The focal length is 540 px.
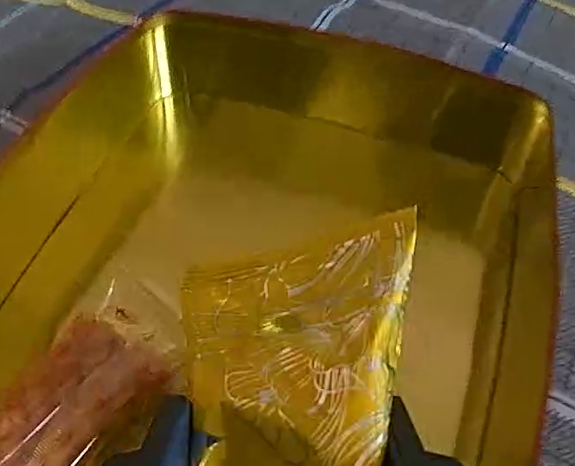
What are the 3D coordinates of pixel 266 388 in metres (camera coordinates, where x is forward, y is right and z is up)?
(0.104, -0.004, -0.031)

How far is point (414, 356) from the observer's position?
0.175 metres

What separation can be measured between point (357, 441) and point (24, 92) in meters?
0.265

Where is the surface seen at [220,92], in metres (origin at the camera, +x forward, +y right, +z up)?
(0.246, -0.031, 0.066)

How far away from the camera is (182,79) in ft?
0.804

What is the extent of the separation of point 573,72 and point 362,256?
0.852ft

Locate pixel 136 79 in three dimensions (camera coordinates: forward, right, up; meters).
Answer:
(0.224, -0.066, 0.068)

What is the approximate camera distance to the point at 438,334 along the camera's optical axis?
180mm

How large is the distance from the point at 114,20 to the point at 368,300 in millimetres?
283

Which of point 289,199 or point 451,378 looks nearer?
point 451,378

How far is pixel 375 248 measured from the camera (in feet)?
0.408

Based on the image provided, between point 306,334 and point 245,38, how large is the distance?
153 mm

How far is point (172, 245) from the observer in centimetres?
20.2

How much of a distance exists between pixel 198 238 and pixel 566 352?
0.478ft

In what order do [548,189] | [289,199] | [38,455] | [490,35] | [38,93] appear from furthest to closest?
[490,35], [38,93], [289,199], [548,189], [38,455]

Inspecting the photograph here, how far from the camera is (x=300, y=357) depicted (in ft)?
0.356

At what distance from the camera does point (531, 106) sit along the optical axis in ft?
0.620

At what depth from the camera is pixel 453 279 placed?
0.639ft

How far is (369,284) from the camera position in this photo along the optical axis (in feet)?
0.383

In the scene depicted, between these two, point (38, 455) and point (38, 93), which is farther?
point (38, 93)

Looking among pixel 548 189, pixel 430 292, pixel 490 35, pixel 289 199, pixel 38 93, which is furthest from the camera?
pixel 490 35

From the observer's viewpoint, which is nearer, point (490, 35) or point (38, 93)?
point (38, 93)

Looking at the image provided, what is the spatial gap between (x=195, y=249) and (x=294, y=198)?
4.6cm
